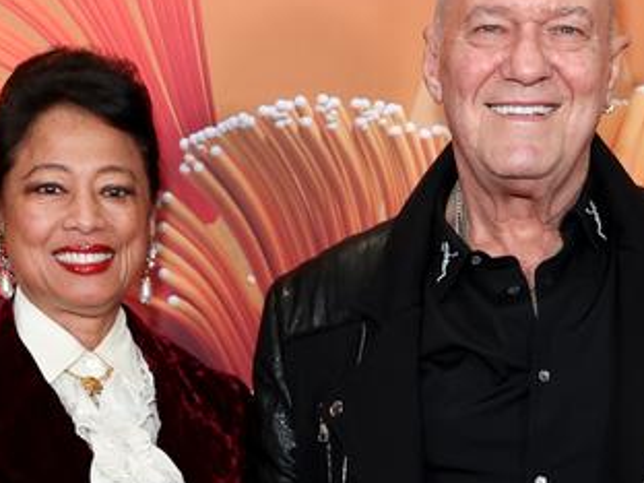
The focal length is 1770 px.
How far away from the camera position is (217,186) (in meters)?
3.25

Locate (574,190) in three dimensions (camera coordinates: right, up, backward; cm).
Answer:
(34, 7, -241)

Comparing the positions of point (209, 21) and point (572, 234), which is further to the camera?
point (209, 21)

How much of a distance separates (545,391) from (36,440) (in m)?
0.76

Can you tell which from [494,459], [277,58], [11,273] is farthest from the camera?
[277,58]

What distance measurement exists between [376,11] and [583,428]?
1168 millimetres

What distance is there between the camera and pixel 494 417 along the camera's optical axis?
2.27 m

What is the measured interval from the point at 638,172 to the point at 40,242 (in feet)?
3.50

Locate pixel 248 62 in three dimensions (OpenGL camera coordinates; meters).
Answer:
(-0.13, 0.33, -3.24)

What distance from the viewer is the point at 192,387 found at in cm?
273

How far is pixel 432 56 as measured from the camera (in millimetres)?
2466

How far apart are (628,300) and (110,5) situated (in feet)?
4.39

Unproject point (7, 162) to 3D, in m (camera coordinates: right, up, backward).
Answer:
(-0.47, 0.12, -2.65)

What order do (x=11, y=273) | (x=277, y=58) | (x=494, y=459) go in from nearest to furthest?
(x=494, y=459) → (x=11, y=273) → (x=277, y=58)

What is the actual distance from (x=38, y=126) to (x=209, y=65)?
2.18ft

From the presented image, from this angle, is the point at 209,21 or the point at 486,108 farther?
the point at 209,21

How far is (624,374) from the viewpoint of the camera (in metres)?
2.27

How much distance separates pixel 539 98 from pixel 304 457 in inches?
23.8

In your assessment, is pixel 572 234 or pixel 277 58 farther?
pixel 277 58

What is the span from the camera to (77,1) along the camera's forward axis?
10.7ft

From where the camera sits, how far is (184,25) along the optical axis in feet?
10.7

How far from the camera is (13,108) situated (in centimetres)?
266

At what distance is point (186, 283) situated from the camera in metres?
3.27
